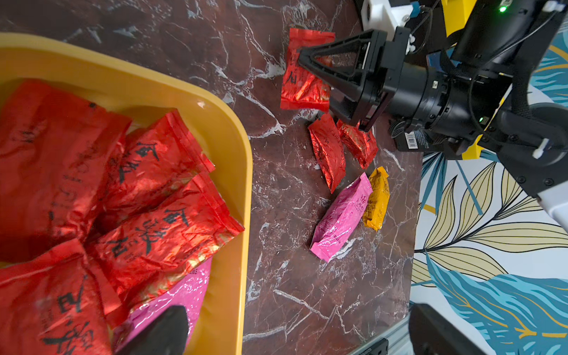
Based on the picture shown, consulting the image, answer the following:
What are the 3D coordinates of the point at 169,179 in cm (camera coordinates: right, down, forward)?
(-8.6, 0.1, 18.5)

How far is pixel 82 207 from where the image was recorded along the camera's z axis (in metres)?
0.140

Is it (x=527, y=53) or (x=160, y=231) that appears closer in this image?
(x=160, y=231)

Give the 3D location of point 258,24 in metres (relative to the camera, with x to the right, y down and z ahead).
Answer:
(-0.028, -0.166, 0.278)

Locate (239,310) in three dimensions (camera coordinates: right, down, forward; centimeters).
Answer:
(-3.6, 10.3, 19.6)

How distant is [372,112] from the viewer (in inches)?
9.80

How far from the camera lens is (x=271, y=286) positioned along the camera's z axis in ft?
1.001

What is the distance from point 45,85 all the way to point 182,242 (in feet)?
0.380

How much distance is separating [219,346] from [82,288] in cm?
12.5

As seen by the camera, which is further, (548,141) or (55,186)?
(548,141)

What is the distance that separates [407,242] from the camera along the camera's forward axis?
0.609 meters

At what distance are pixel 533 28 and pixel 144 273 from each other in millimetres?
353

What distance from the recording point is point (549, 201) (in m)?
0.196

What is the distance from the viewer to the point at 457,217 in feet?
2.081

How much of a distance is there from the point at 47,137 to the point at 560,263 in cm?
83.6

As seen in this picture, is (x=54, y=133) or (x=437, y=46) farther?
(x=437, y=46)

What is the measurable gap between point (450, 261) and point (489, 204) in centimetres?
17.6

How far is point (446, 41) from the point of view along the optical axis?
1.095ft

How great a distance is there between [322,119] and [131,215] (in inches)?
10.12

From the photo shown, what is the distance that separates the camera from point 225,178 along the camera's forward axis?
0.696ft

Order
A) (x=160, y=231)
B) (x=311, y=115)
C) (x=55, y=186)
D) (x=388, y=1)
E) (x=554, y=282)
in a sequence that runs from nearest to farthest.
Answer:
(x=55, y=186) < (x=160, y=231) < (x=388, y=1) < (x=311, y=115) < (x=554, y=282)

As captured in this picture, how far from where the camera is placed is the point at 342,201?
0.354 metres

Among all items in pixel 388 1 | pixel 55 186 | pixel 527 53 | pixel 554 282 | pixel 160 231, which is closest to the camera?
pixel 55 186
